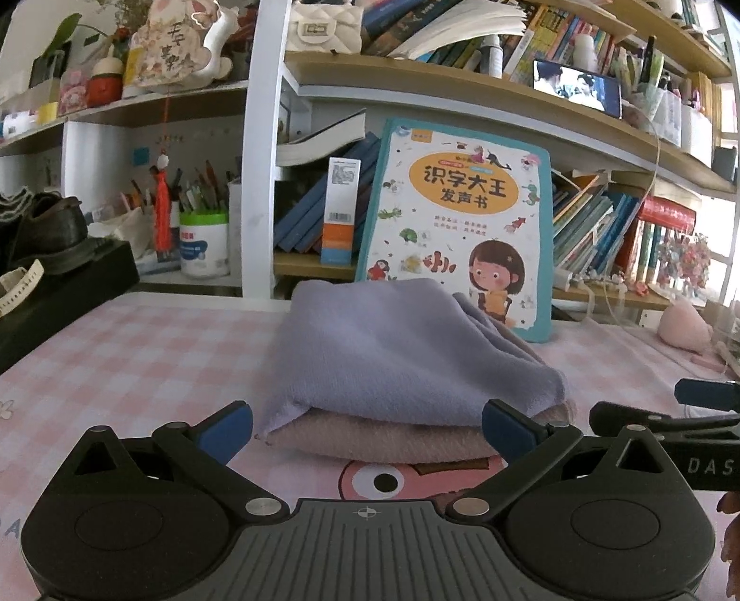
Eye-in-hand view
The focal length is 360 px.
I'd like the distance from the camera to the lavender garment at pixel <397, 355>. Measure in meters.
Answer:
0.214 m.
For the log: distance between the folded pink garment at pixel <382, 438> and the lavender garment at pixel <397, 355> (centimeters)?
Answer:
5.3 cm.
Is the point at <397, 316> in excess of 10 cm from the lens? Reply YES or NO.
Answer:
YES.
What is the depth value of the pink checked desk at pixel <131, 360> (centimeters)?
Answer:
26.2 cm.
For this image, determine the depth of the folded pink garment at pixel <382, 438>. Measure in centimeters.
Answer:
18.3 cm.
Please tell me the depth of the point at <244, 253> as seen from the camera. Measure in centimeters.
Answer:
42.5 cm.
